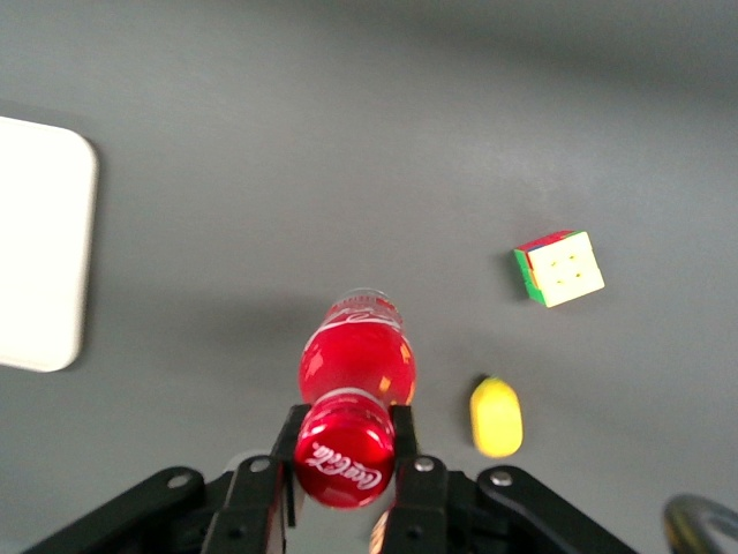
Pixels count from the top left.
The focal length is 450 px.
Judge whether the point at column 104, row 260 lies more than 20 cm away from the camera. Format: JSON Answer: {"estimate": true}
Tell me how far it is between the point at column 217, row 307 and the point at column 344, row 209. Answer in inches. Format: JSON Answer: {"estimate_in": 6.1}
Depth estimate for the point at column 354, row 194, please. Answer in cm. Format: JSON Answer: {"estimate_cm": 41.3}
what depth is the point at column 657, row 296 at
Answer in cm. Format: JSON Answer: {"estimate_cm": 41.9}
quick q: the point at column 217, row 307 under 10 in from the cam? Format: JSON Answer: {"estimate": false}
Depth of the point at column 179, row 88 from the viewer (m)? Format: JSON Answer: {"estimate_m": 0.403}
